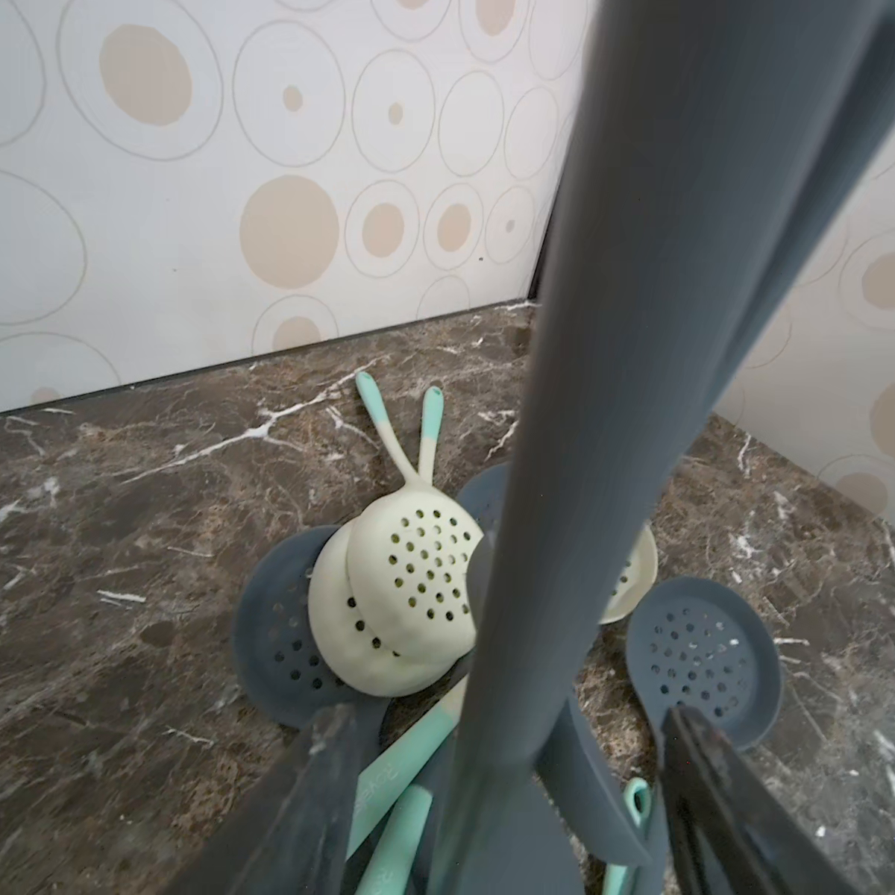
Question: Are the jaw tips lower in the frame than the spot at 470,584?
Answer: Yes

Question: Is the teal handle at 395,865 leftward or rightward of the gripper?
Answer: Left

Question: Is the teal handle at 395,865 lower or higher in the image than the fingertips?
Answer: Lower

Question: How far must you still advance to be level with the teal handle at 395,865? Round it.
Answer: 2 inches

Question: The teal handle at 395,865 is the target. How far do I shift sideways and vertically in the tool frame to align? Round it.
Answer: Left: 2 inches / down: 6 inches

